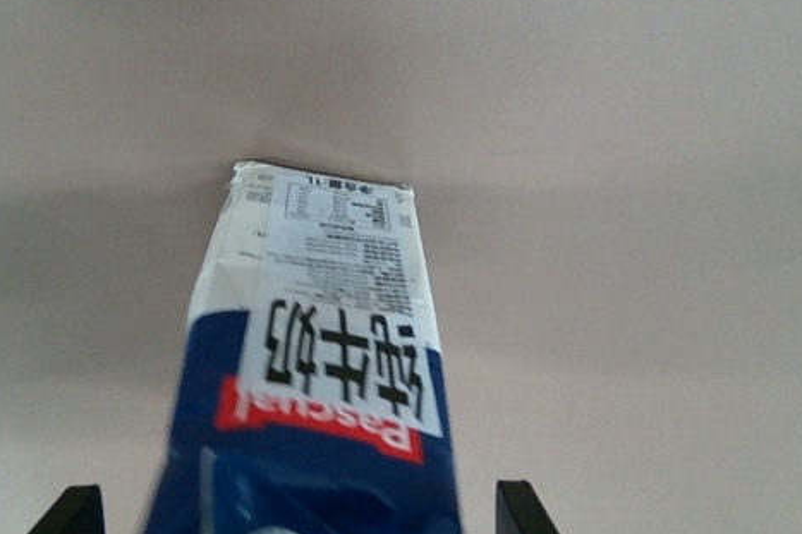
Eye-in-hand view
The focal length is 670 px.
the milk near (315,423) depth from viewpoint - 15 centimeters
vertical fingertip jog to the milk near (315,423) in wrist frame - up 2 centimeters
